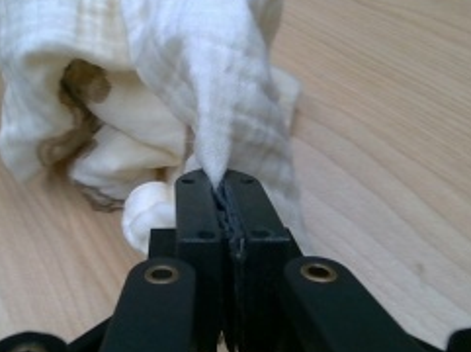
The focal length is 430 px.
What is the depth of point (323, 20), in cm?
24.7
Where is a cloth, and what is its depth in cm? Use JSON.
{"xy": [110, 42], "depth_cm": 15.3}
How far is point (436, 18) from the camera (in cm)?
23.0
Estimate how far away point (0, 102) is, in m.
0.26
